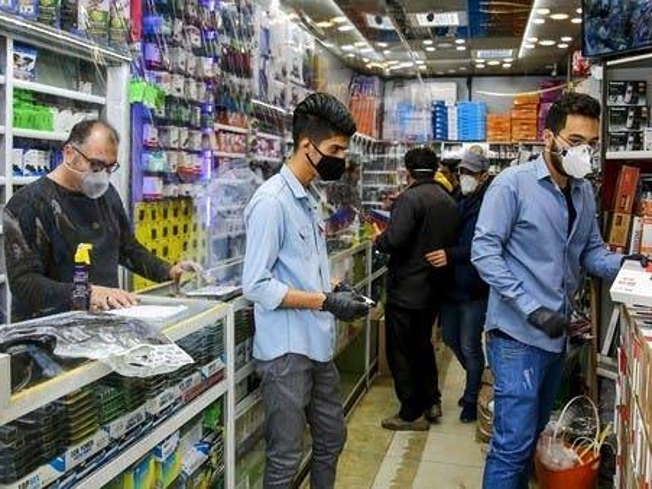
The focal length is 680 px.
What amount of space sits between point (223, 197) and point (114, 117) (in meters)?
1.16

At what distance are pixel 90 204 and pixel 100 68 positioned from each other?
1.53 metres

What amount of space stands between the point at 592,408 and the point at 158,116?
2.96 meters

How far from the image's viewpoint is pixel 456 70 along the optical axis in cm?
1039

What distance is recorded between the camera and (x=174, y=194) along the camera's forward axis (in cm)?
441

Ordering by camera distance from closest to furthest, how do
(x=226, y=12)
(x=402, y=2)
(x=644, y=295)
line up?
(x=644, y=295), (x=226, y=12), (x=402, y=2)

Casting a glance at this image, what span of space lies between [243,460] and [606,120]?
7.91 feet

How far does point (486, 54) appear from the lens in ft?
29.4

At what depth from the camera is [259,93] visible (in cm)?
540

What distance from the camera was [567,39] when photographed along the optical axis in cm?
794

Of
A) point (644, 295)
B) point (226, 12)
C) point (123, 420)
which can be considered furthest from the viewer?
point (226, 12)

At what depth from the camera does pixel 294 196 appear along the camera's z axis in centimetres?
245

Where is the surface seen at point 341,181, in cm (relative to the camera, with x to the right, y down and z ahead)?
(15, -58, 627)

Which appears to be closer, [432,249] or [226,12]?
[432,249]

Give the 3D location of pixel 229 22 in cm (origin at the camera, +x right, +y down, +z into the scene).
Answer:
(-71, -162, 496)

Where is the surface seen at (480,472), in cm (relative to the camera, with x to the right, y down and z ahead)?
(83, 121, 359)

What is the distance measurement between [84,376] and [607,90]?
2968 mm

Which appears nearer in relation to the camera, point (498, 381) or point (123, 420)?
point (123, 420)

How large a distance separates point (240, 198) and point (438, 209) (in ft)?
5.32

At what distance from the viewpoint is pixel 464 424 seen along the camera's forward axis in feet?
14.3

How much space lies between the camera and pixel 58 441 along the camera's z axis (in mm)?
1474

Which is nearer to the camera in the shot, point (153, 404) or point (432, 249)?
point (153, 404)

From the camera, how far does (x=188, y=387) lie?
2.07 metres
